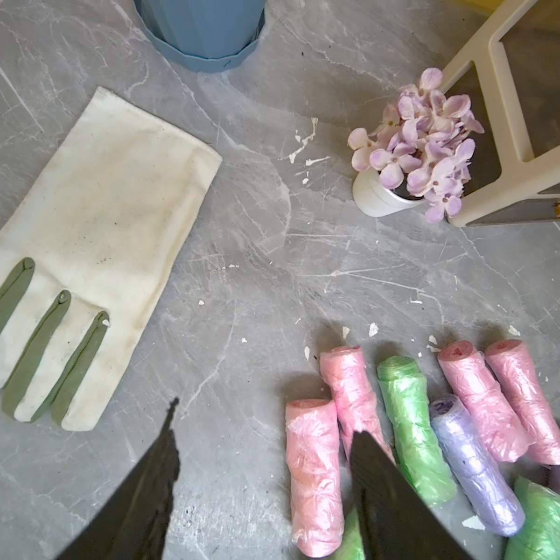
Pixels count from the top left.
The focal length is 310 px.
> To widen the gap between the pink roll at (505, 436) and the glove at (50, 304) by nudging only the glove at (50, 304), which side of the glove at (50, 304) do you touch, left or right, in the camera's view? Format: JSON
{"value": "right"}
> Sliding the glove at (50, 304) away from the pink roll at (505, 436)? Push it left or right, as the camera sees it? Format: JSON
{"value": "left"}
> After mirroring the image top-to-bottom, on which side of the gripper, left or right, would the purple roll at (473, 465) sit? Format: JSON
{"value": "right"}
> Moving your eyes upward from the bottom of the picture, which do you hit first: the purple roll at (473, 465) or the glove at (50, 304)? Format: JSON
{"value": "the purple roll"}
